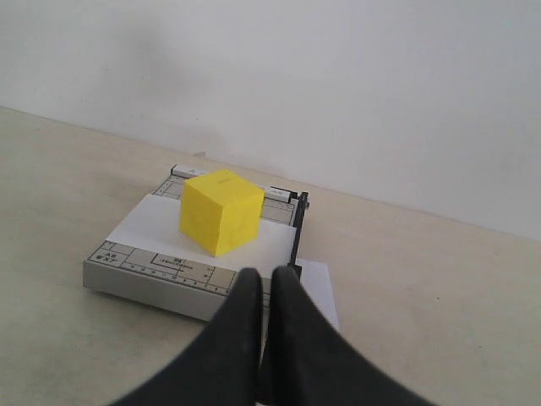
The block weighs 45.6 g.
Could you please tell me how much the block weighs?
45.6 g
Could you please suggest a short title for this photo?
Block Resting on a Flat Platform
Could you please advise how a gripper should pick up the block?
Grip two opposite sides gently.
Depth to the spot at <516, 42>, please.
Approximately 543 millimetres
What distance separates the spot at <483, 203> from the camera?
Approximately 640 millimetres
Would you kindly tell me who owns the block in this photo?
I'm afraid the photo doesn't show who owns it.
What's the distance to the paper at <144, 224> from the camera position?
Approximately 450 millimetres
